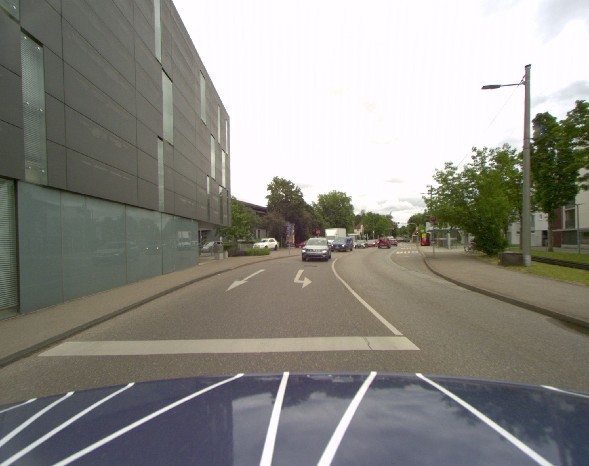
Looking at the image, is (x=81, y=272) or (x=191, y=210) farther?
(x=191, y=210)

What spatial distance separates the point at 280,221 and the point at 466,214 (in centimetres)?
2852

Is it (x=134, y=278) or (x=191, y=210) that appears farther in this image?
(x=191, y=210)

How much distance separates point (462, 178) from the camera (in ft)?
61.5

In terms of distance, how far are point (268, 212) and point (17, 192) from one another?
41880mm

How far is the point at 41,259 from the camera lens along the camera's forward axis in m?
5.71

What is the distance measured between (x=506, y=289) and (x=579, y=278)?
4178 mm

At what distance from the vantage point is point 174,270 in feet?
40.2

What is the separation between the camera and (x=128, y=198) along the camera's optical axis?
8.77 m

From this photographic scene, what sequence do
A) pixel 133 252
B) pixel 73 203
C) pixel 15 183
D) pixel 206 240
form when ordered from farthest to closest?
1. pixel 206 240
2. pixel 133 252
3. pixel 73 203
4. pixel 15 183

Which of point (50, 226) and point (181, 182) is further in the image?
point (181, 182)

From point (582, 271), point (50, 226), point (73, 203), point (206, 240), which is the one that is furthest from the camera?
point (206, 240)

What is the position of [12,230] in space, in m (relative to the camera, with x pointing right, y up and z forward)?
(-5.89, 0.06, 5.21)

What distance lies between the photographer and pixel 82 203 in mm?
6945

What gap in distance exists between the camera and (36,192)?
18.6ft

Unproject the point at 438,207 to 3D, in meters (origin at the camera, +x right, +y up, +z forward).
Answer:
(9.88, 1.71, 18.21)

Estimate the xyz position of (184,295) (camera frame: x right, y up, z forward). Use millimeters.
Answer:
(-3402, -1932, 7779)

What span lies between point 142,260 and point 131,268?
712 mm

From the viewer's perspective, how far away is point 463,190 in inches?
638

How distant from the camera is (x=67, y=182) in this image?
634cm

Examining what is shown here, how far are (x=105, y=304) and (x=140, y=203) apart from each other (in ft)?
13.9

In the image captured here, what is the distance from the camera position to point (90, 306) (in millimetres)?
6348

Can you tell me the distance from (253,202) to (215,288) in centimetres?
4327
